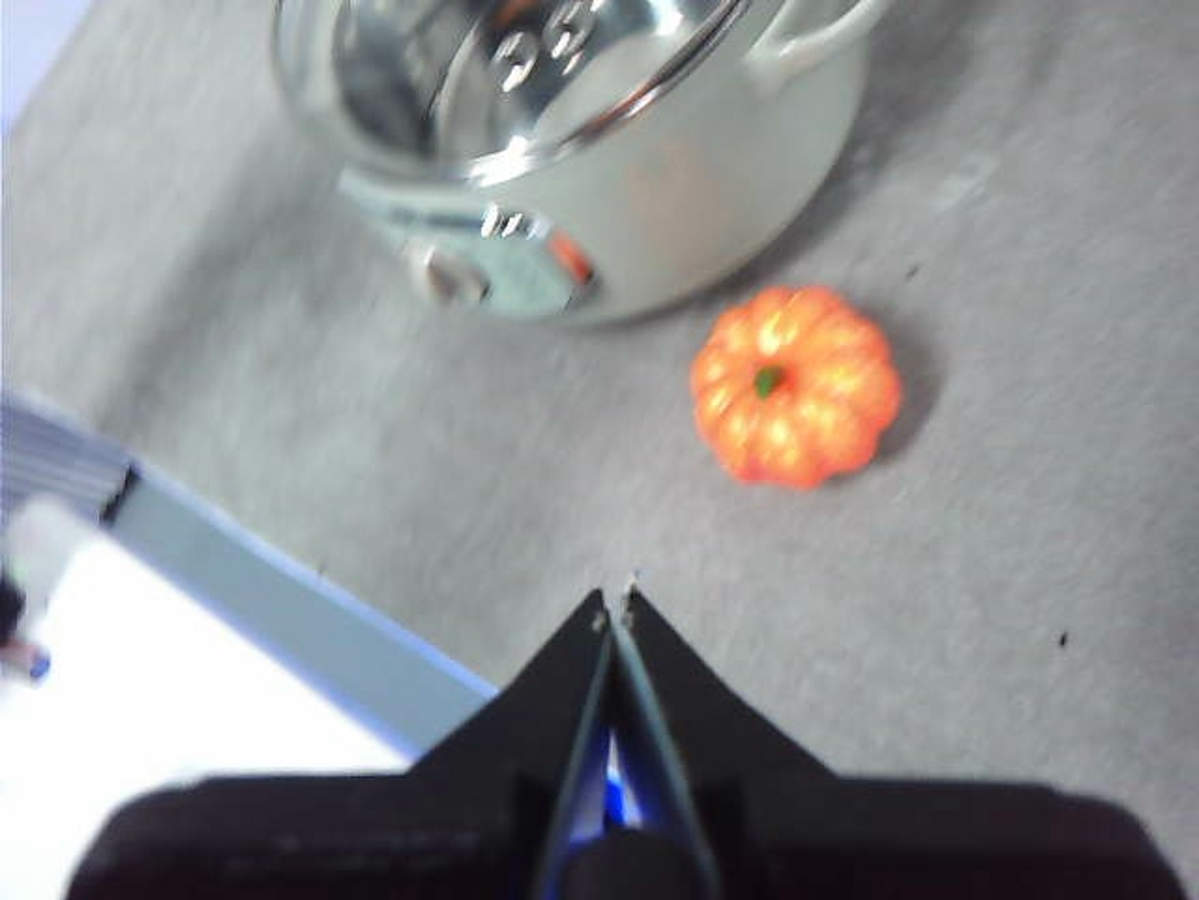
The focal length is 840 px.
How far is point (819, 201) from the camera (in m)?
0.408
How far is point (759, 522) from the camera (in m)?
0.369
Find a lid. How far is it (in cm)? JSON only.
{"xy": [426, 89], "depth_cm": 45.1}
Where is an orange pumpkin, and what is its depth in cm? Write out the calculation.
Location: (797, 392)
Endpoints: (692, 387), (900, 387)
Span in pixels = 900 - 692 = 208 px
Actual span ~ 8.1 cm
Depth = focal length * actual span / span in pixels = 840 * 8.1 / 208 = 32.7 cm
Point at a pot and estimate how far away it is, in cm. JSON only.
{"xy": [576, 160], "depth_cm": 30.0}
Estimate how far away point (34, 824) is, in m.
0.471
